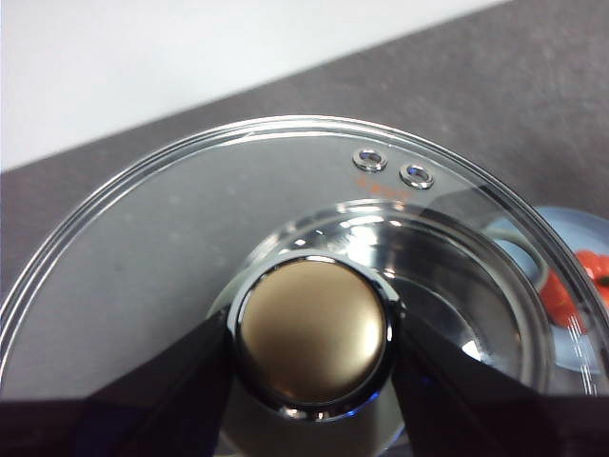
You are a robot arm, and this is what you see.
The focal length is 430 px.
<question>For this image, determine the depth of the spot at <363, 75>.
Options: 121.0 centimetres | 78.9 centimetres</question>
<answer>78.9 centimetres</answer>
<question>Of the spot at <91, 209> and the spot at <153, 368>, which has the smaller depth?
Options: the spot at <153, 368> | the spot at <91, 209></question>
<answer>the spot at <153, 368></answer>
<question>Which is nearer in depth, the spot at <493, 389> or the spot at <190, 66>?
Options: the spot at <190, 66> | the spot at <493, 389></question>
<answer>the spot at <493, 389></answer>
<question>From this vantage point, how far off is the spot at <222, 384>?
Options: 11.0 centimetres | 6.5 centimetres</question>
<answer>11.0 centimetres</answer>
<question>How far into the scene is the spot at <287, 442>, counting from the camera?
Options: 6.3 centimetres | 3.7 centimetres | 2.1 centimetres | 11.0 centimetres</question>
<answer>11.0 centimetres</answer>
